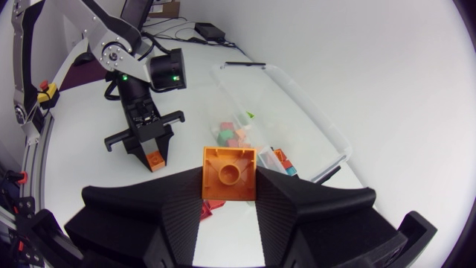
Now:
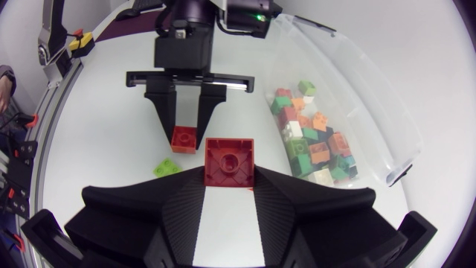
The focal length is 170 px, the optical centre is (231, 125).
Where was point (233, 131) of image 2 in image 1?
[188, 165]
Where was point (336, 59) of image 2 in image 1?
[269, 87]
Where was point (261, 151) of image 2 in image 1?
hidden
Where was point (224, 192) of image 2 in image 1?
hidden
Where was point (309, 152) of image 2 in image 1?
hidden
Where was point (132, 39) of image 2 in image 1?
[92, 87]
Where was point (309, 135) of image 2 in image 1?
hidden
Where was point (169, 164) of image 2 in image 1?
hidden
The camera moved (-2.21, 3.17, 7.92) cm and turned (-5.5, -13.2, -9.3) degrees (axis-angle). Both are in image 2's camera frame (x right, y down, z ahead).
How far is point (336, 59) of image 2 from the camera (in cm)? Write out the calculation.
Match in image 1: (269, 87)
Lens distortion: too large to triangulate
Depth ≈ 30.2 cm
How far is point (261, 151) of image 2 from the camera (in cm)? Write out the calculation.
Match in image 1: hidden, so can't triangulate
Depth ≈ 28.3 cm
